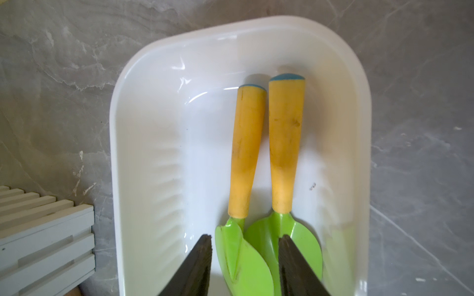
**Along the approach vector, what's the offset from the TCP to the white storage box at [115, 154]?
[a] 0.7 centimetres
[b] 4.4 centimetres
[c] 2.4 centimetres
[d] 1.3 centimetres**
[b]

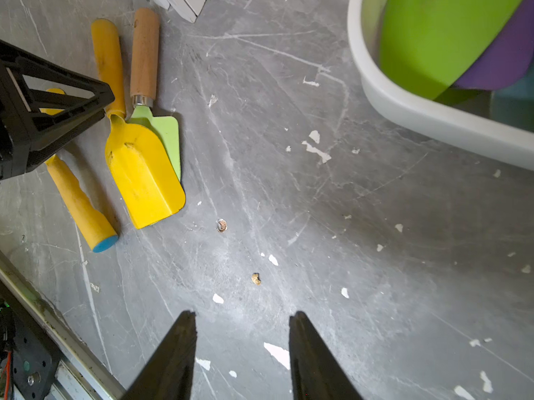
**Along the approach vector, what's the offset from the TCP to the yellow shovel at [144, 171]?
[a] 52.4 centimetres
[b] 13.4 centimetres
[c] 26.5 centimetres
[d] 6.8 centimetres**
[b]

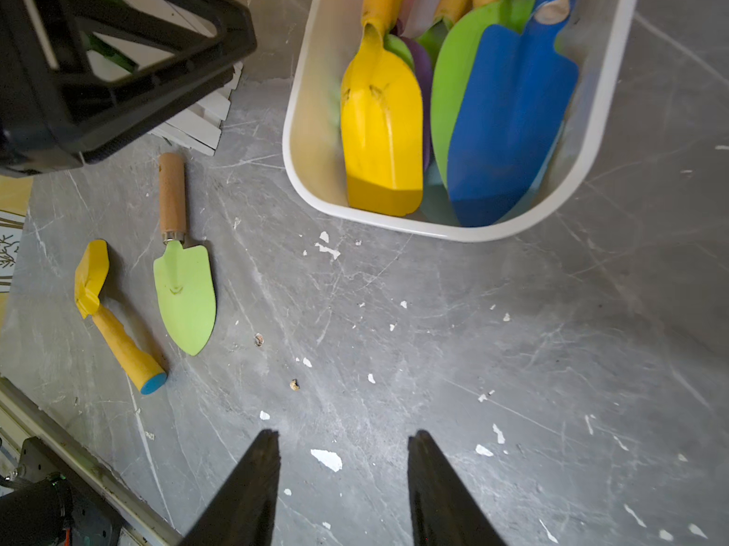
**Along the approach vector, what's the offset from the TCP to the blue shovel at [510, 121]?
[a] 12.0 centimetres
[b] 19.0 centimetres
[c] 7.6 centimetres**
[a]

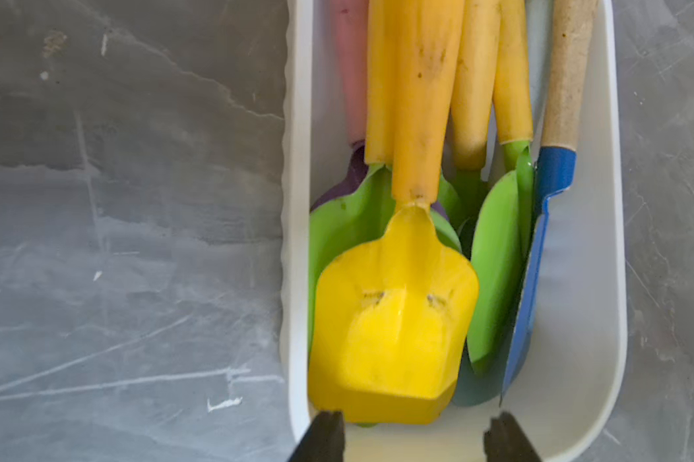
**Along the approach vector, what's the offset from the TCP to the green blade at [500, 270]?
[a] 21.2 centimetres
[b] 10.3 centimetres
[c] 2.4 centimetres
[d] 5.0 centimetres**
[b]

